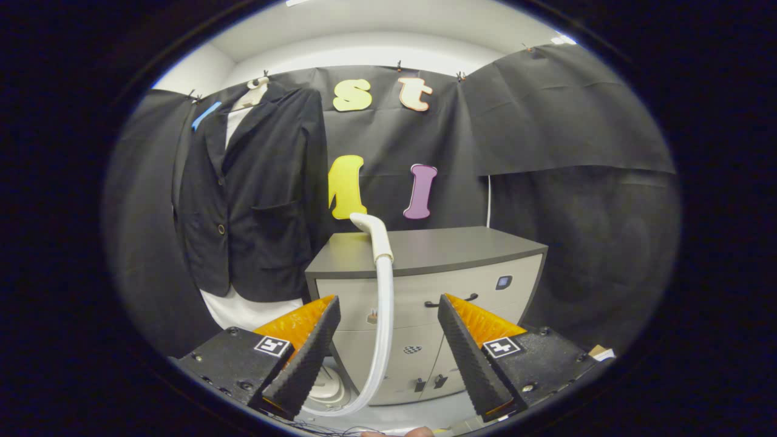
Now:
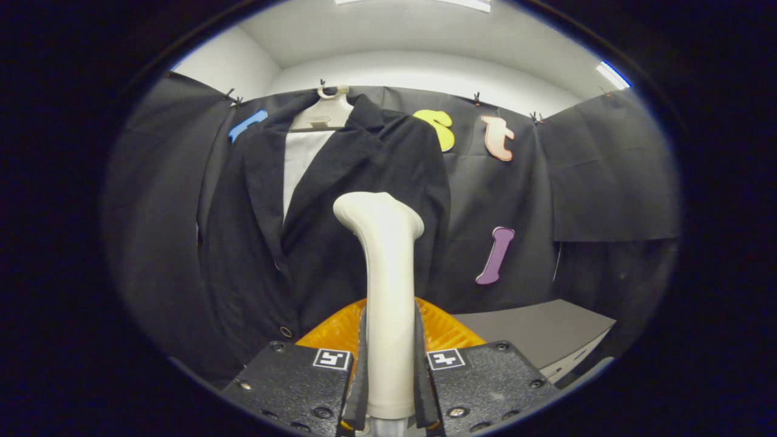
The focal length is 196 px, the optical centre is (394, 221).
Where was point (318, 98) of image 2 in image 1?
[248, 89]
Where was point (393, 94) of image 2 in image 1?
[322, 72]
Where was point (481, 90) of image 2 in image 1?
[404, 58]
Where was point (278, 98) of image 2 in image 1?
[229, 89]
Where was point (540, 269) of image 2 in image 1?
[472, 206]
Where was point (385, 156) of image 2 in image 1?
[278, 114]
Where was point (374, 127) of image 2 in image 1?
[275, 99]
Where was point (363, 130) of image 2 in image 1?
[267, 102]
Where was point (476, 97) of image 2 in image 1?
[398, 64]
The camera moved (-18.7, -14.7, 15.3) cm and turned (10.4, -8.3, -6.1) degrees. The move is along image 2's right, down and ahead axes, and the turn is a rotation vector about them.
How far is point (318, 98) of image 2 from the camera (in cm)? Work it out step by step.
Same point in image 1: (248, 89)
Lens distortion: too large to triangulate
Depth by eye ~ 29.9 cm
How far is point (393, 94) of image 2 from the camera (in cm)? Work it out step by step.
Same point in image 1: (322, 72)
Lens distortion: too large to triangulate
Depth by eye ~ 79.2 cm
